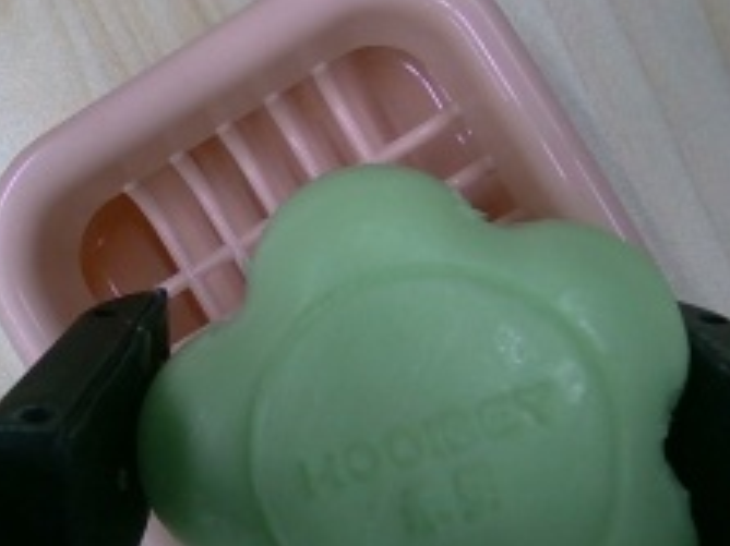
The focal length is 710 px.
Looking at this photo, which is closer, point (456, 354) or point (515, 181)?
point (456, 354)

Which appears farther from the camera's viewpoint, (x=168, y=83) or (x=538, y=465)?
(x=168, y=83)

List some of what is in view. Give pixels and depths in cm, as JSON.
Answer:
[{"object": "pink slatted soap dish", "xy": [60, 220], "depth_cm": 10.3}, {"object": "green flower-shaped soap", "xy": [420, 384], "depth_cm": 6.8}]

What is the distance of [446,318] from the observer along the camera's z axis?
68 mm

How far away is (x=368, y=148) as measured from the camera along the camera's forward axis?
0.118 meters

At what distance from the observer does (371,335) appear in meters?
0.068

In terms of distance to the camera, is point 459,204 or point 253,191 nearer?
point 459,204

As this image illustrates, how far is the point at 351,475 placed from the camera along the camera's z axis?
0.067 meters

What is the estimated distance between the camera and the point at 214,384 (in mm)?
71

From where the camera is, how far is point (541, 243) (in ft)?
0.245

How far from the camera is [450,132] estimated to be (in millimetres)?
112

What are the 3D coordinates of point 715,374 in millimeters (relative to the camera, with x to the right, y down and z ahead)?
(37, 11, 77)

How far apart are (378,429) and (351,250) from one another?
18 millimetres

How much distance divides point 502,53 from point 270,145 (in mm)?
39

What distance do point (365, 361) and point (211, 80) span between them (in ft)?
0.173

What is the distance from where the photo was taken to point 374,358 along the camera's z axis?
0.224 feet

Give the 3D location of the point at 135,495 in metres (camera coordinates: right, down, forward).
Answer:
(-0.025, 0.025, 0.077)

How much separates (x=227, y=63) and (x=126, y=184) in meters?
0.025
